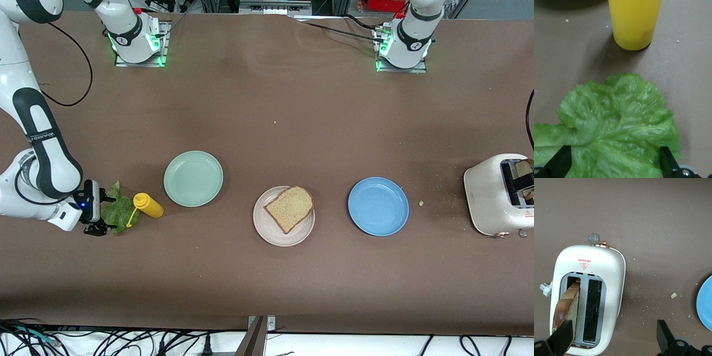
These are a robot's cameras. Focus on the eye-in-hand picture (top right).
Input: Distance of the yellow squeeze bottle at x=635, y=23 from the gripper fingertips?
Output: The fingertips are 12.8 centimeters from the yellow squeeze bottle at x=635, y=23.
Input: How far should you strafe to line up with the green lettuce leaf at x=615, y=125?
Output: Best guess: 0.1 centimeters to the left.
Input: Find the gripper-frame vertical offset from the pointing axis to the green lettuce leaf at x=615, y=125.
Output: Estimate: 3.4 centimeters up.
